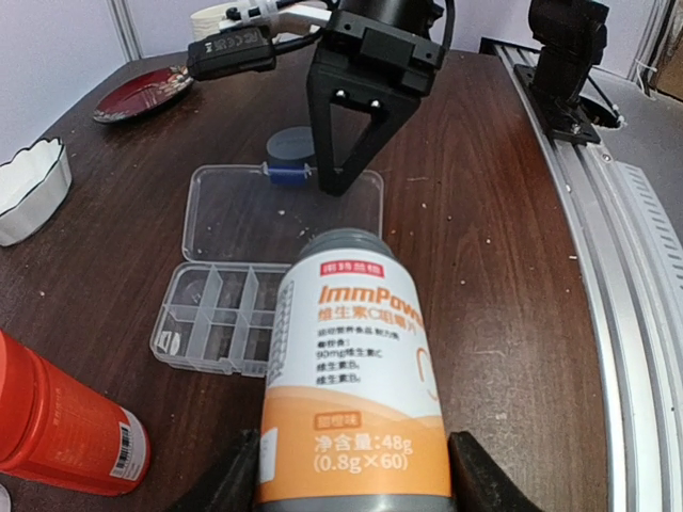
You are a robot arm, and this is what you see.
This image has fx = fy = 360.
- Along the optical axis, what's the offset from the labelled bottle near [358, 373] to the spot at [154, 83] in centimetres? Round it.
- 35cm behind.
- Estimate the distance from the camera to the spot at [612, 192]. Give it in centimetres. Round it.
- Its depth is about 27cm.
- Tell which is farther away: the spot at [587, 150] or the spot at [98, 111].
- The spot at [98, 111] is deeper.
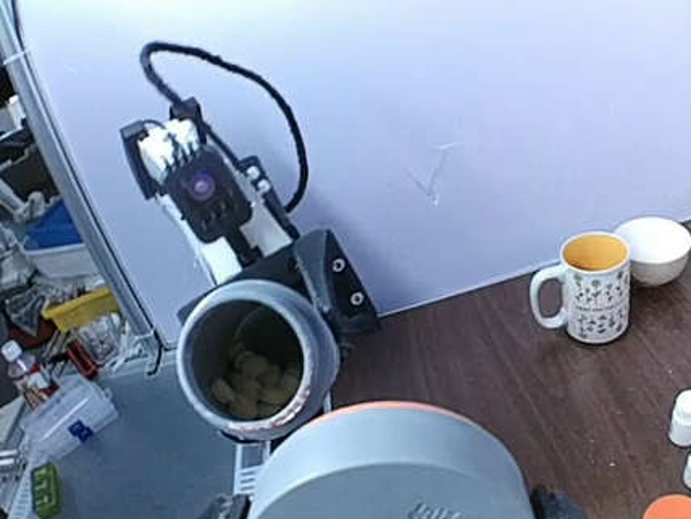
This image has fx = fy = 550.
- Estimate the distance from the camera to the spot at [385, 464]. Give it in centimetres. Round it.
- Its depth is about 7cm.
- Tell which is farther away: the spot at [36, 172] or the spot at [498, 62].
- The spot at [36, 172] is deeper.
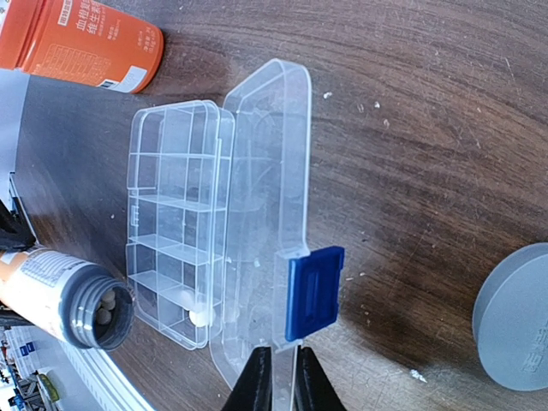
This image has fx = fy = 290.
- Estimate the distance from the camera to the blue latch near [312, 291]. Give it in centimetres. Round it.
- Its depth is about 7cm.
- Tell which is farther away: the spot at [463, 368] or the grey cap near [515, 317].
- The spot at [463, 368] is deeper.
